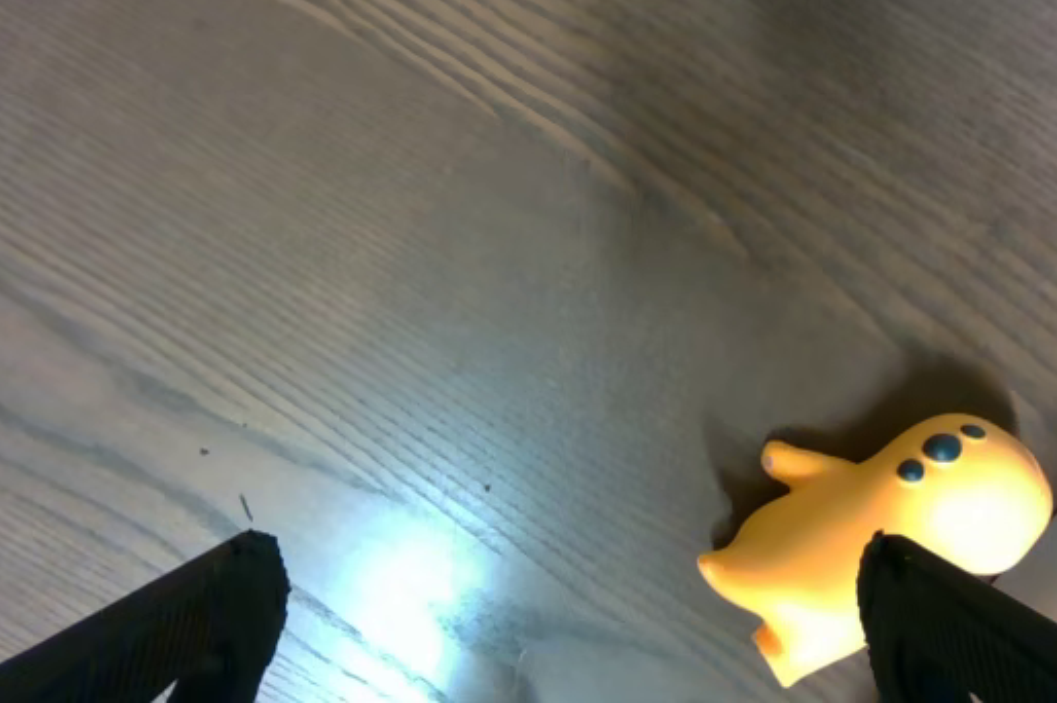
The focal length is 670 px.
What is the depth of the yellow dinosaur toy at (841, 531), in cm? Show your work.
True size ≈ 13.0 cm
Opposite edges: (724, 595), (1012, 438)
Size in pixels = sqrt((1012 - 724)^2 + (595 - 438)^2) = 328 px
Distance from the camera = focal length * true size / size in pixels = 670 * 13.0 / 328 = 26.6 cm
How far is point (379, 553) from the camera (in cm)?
32.0
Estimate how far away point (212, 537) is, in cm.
32.1
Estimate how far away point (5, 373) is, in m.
0.322
